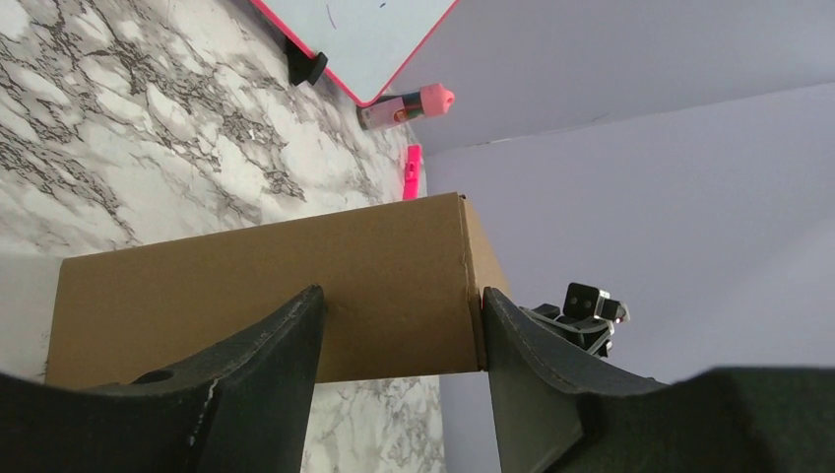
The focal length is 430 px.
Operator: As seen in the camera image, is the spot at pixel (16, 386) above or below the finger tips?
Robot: below
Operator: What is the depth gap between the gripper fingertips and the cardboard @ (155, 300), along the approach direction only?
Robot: about 11 mm
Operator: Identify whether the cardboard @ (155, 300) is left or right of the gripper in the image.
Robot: left
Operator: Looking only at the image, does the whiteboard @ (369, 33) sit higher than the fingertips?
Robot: yes
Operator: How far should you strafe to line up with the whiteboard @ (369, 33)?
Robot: 44 mm to the left
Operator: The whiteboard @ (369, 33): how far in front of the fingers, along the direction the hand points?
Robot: about 373 mm
